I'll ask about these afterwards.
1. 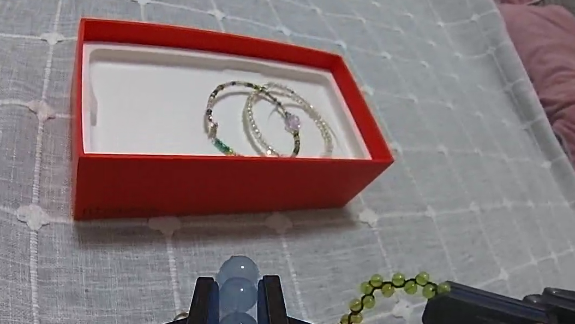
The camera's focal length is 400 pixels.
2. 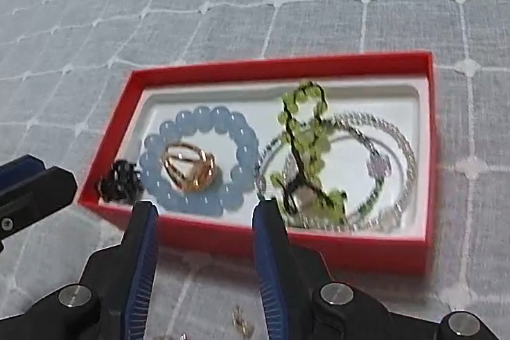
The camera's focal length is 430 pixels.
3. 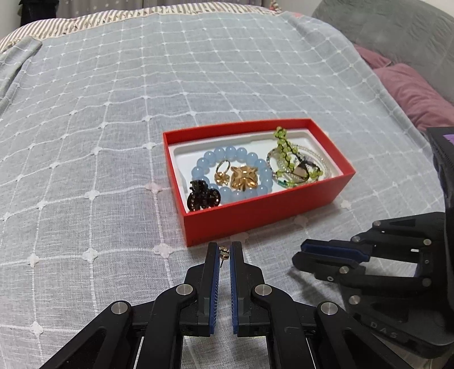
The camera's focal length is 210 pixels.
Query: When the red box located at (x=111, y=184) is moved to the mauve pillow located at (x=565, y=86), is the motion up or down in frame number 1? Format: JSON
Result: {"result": "up"}
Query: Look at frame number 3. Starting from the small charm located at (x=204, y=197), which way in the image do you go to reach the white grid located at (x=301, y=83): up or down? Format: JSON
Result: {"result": "up"}
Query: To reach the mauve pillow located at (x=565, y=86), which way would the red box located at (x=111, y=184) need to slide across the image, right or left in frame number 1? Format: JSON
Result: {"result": "right"}
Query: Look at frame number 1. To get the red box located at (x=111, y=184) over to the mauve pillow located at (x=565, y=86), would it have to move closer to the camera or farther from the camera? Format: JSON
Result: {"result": "farther"}
